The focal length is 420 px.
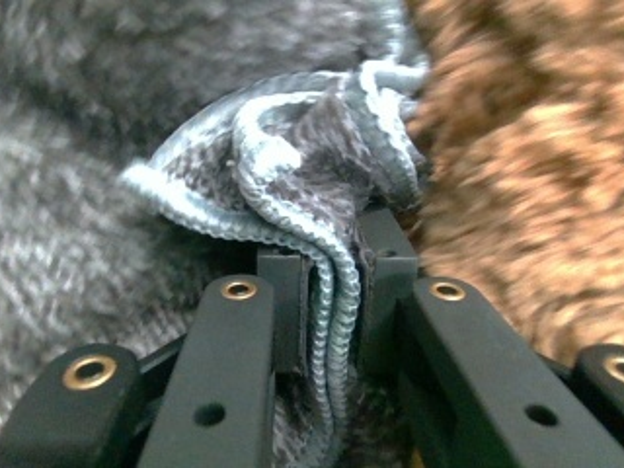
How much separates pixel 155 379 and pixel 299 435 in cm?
4.2

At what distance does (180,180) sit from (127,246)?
0.083 feet

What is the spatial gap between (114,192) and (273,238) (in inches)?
2.02

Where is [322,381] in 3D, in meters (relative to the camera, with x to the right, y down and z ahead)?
(0.002, 0.032, 0.092)

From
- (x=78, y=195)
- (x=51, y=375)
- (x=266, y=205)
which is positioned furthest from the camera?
(x=78, y=195)

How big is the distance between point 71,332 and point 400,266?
3.12 inches

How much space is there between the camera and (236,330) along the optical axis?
0.217 feet

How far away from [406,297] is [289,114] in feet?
0.163

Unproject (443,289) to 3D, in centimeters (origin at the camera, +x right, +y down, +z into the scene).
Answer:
(2.4, 1.0, 8.0)

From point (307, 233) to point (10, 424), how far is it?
56 mm

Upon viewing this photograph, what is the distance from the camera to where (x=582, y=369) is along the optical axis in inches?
2.48

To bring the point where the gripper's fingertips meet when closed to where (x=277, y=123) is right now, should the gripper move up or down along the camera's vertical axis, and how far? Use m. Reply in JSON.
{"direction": "up", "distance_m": 0.021}

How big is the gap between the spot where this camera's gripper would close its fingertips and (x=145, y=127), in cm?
5.1

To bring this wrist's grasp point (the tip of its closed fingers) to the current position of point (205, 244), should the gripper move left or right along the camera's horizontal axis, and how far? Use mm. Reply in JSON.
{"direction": "left", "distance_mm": 28}

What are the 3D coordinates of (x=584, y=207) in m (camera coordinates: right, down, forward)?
(0.056, -0.005, 0.089)

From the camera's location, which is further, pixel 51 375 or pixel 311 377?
pixel 311 377

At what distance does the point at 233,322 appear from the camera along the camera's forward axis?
68 mm

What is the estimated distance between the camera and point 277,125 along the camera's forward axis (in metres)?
0.099

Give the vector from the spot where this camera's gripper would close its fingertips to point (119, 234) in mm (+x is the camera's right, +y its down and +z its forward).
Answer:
(-50, 5, 0)

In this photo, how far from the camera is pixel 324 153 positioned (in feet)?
0.309

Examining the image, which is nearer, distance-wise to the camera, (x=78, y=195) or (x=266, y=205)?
(x=266, y=205)

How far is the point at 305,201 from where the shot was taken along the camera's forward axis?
89 millimetres

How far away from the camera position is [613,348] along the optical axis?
0.066 m

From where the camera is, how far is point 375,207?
0.334 ft

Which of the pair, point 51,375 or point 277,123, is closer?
point 51,375

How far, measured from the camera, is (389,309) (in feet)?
0.276

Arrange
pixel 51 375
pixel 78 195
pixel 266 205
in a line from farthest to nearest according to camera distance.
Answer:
1. pixel 78 195
2. pixel 266 205
3. pixel 51 375
